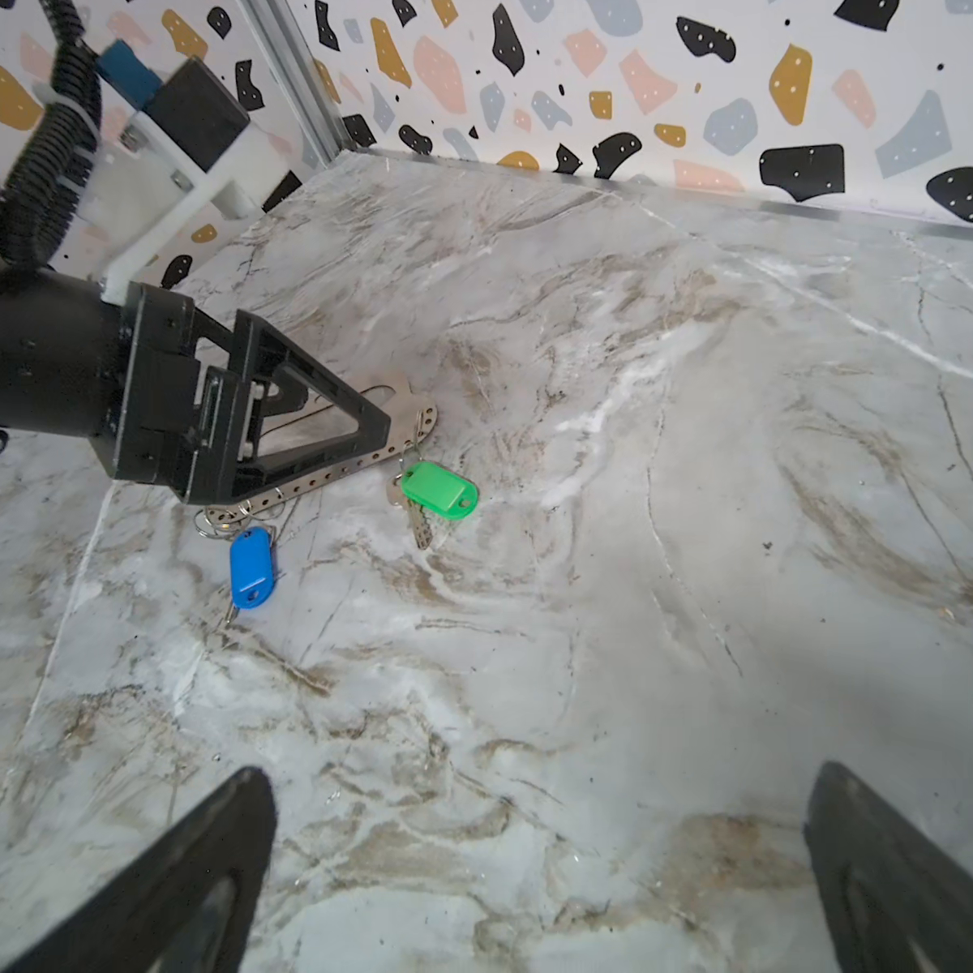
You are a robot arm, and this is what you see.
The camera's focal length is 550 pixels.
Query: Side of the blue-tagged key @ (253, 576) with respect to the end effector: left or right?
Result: left
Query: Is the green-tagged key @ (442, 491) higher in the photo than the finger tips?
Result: yes
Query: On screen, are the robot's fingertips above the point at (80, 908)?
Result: yes
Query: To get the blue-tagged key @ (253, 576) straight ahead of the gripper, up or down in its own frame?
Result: down
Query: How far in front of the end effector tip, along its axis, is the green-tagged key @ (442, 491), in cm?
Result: approx. 19.4 cm
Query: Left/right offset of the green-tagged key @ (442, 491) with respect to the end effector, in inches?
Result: left 1.9 in
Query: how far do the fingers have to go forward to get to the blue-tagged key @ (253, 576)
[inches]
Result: approx. 6.9 in
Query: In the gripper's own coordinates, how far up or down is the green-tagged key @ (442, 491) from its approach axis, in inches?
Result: down 1.8 in
